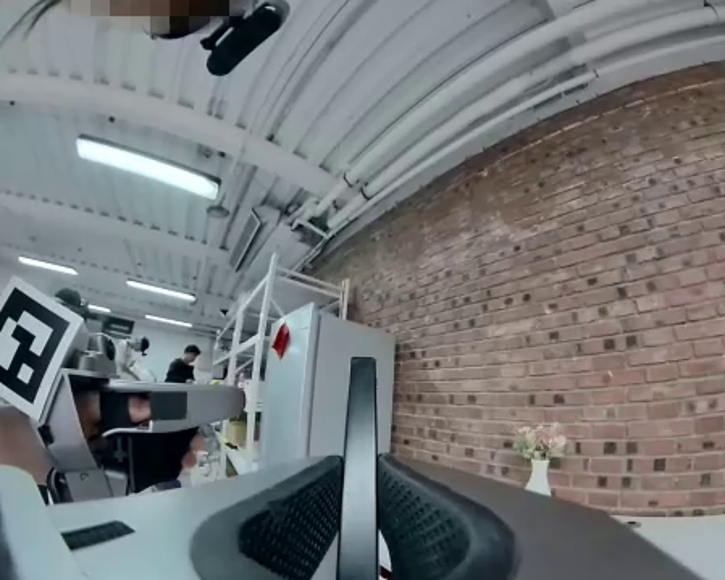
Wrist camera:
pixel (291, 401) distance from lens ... 0.98 m
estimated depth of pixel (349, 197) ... 1.90 m
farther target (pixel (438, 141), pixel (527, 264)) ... pixel (438, 141)
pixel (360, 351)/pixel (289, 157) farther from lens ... pixel (289, 157)
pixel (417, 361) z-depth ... 1.28 m
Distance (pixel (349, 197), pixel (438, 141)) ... 0.79 m
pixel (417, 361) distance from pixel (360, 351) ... 0.34 m
